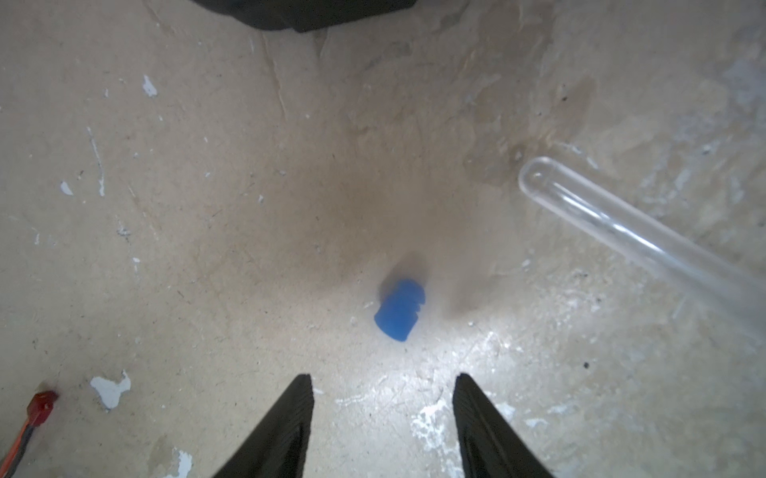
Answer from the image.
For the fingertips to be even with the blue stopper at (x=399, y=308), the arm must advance 0.8 inches.
